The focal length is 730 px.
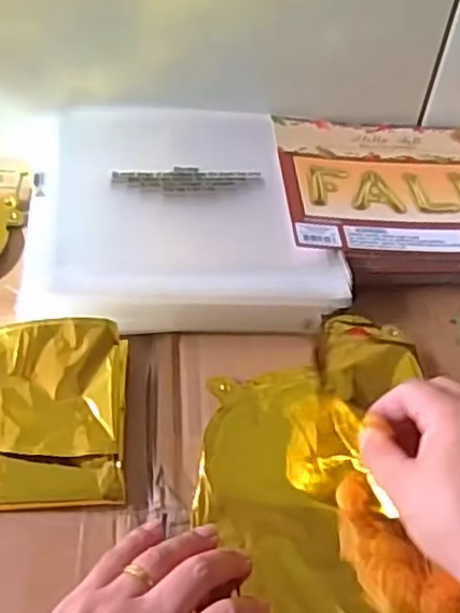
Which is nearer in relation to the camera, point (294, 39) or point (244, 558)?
point (244, 558)

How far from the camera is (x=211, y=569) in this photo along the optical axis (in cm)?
36.2

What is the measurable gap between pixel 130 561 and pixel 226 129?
0.385m

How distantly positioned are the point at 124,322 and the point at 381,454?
19.5 cm

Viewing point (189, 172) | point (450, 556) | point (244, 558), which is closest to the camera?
point (450, 556)

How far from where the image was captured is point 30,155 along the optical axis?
0.638 meters

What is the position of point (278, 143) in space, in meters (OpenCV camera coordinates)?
(0.040, -0.134, 0.615)

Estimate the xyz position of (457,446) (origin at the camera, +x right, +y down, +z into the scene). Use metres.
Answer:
(0.111, 0.069, 0.357)

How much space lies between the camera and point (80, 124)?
0.616 m

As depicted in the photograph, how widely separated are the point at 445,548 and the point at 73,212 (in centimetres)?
34.7

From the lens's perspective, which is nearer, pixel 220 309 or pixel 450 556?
pixel 450 556

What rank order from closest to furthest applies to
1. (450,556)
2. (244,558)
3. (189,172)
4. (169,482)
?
(450,556)
(244,558)
(169,482)
(189,172)

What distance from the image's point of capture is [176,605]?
34.2 centimetres

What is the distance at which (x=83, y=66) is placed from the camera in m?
0.592

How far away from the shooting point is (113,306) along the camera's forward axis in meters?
0.488

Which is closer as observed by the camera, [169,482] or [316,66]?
[169,482]

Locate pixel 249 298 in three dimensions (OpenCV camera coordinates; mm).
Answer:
(13, -5, 511)

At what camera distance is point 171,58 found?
605 millimetres

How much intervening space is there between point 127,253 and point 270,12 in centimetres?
23.3

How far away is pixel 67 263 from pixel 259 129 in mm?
221

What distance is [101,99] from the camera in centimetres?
61.6

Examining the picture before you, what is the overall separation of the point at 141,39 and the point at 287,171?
0.154 metres

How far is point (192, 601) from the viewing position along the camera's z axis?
1.139ft
